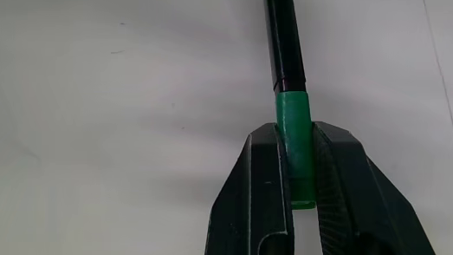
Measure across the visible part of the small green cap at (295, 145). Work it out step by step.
True span ≈ 3.3 cm
Endpoints: (292, 91), (299, 208)
Apparent span = sqrt((299 - 292)^2 + (208 - 91)^2) = 117 px
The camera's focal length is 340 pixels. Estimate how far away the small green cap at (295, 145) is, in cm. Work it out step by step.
Depth = focal length * true span / apparent span = 340 * 3.3 / 117 = 9.6 cm
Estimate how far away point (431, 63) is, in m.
0.298
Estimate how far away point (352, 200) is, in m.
0.063
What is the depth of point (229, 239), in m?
0.061
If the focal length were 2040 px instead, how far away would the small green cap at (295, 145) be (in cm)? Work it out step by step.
Depth = focal length * true span / apparent span = 2040 * 3.3 / 117 = 57.5 cm
